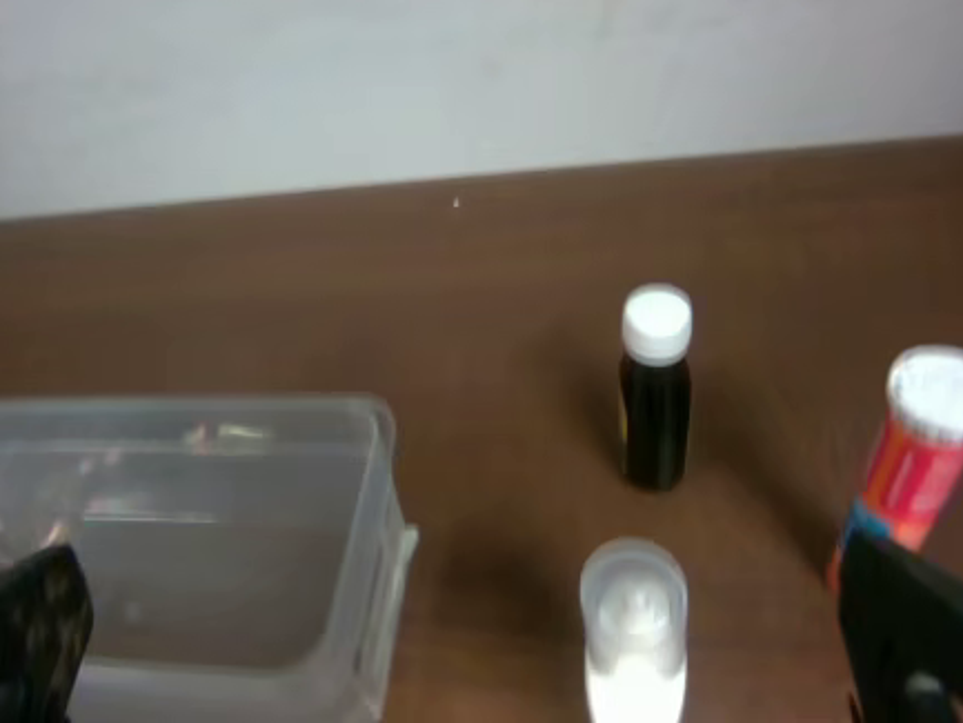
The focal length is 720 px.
Estimate the real-world distance between the dark bottle @ x=654, y=379 and the white cap @ x=659, y=308.
Options: 9.7 cm | 3.4 cm | 2.0 cm | 5.7 cm
3.4 cm

Set the gripper width for the white cap @ x=659, y=308: how wide is it?
Options: 2.9 cm | 7.5 cm | 4.6 cm | 12.1 cm
2.9 cm

With the gripper opened to 2 cm, will the dark bottle @ x=654, y=379 fit between the fingers?
Options: Yes | No
No

How much distance separates the camera from the dark bottle @ x=654, y=379?
Options: 33.3 cm | 16.6 cm
33.3 cm

Find the distance between the white bottle @ x=630, y=586 and the camera.
Options: 20.3 cm | 5.2 cm | 10.2 cm
20.3 cm

